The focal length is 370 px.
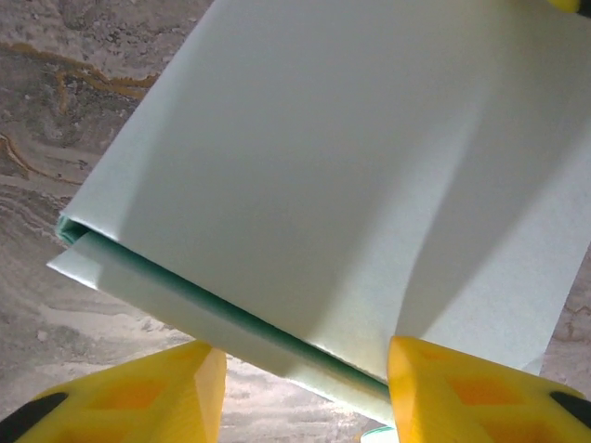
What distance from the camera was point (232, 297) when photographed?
3.31 inches

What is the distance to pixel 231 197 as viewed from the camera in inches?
3.37

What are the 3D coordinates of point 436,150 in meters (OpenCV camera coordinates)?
(0.041, -0.021, 0.105)

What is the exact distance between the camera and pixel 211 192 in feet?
0.275

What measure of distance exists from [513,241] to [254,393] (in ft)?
0.328

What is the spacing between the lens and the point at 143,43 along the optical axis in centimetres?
11.1

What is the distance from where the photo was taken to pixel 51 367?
105 mm

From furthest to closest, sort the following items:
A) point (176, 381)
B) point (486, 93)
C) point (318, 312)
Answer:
point (486, 93), point (318, 312), point (176, 381)

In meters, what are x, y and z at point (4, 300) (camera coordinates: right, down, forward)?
(-0.080, 0.022, 0.100)

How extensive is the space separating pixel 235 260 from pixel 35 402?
0.044 metres

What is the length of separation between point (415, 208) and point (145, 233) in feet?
0.230

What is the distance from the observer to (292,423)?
0.430 feet

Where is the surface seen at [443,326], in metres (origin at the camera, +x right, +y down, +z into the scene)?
(0.042, 0.030, 0.103)

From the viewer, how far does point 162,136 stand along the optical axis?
0.081 meters

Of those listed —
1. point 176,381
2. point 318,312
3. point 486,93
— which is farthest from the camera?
point 486,93

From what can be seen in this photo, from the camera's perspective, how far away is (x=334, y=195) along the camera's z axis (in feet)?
0.308

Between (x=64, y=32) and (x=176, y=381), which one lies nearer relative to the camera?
(x=176, y=381)

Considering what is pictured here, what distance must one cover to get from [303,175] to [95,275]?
0.052 m

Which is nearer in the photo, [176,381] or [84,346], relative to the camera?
[176,381]

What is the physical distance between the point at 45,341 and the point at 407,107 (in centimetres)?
12.3

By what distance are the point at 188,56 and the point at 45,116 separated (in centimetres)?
5.0

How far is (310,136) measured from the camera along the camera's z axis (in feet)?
0.304

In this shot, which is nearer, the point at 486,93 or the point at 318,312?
the point at 318,312
